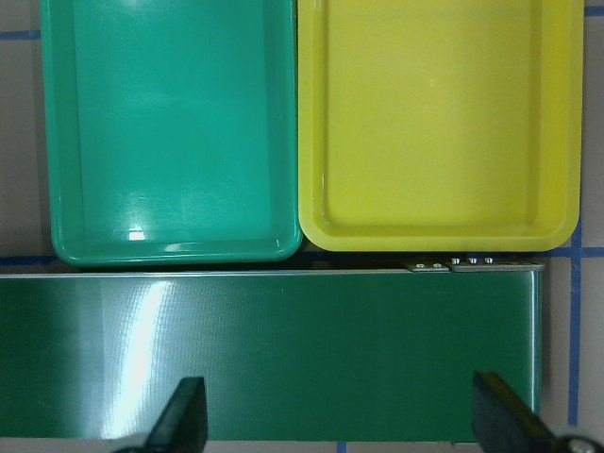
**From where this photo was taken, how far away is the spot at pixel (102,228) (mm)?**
462

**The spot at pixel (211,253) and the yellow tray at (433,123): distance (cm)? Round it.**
26

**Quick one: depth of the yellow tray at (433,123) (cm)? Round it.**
44

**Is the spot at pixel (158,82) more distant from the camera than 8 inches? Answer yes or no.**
yes

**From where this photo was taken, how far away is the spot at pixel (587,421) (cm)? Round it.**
45

